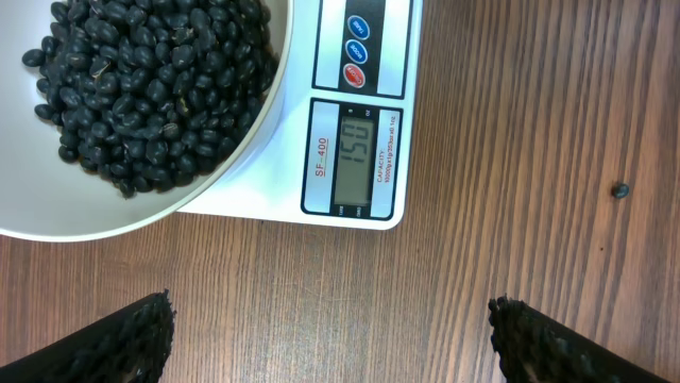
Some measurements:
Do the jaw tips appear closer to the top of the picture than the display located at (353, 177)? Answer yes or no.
No

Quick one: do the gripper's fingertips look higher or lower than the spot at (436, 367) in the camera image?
Higher

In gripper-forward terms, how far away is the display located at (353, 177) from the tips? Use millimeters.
117 millimeters

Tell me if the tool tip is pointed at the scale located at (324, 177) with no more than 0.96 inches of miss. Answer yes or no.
Yes

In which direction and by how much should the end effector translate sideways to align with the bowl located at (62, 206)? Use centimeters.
Left: 12.2 centimeters

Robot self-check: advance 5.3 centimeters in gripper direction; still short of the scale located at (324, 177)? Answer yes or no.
Yes

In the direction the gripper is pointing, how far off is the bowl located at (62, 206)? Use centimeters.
6.0 centimeters

